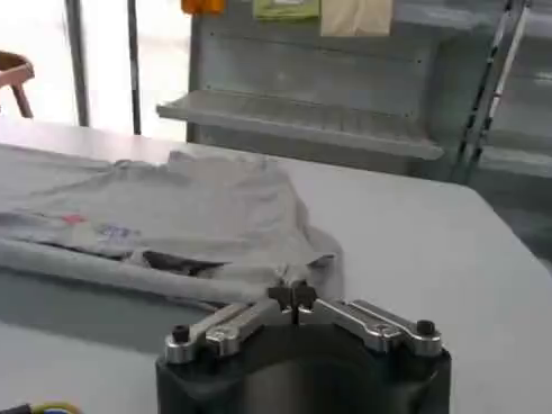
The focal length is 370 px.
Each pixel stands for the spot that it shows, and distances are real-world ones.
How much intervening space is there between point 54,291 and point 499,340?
35.3 centimetres

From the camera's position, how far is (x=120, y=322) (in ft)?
0.87

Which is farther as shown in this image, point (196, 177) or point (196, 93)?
point (196, 93)

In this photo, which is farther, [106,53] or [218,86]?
[106,53]

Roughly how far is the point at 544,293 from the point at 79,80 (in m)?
2.06

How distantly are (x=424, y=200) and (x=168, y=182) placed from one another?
1.203ft

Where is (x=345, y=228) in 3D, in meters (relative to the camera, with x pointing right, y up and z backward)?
(0.081, -0.026, -0.434)

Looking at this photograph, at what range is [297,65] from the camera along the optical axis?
1.42m

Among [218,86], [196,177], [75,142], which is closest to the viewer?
[196,177]

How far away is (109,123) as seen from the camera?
191.5 cm

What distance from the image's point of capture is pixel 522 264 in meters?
0.41

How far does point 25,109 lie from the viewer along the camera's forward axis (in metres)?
1.60

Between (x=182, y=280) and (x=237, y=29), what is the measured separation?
1339 mm

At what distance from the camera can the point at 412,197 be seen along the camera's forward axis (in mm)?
554

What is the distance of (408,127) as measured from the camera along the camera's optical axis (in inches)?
51.17

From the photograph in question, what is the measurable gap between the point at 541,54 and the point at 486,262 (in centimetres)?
118.5

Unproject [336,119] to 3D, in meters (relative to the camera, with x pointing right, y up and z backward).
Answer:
(0.207, 0.296, -1.272)

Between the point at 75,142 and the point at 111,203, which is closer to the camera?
the point at 111,203

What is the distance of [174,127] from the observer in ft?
5.90

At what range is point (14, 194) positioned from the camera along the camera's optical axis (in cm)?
41.6

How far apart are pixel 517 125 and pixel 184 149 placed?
49.41 inches

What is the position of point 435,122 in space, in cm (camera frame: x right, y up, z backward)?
(57.7, 30.6, -133.6)

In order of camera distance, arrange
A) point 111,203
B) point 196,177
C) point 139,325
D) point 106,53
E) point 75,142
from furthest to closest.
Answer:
point 106,53 → point 75,142 → point 196,177 → point 111,203 → point 139,325
